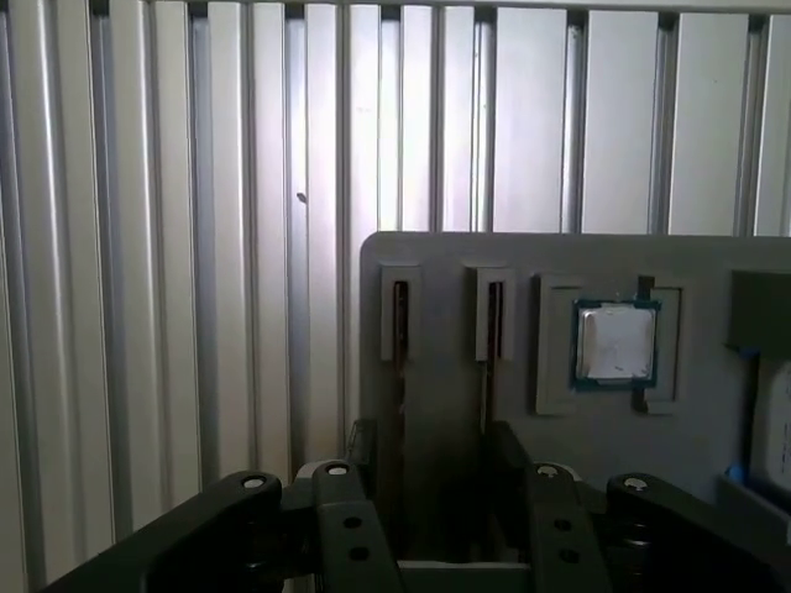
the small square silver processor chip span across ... 3.2 cm
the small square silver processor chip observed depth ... 19.8 cm
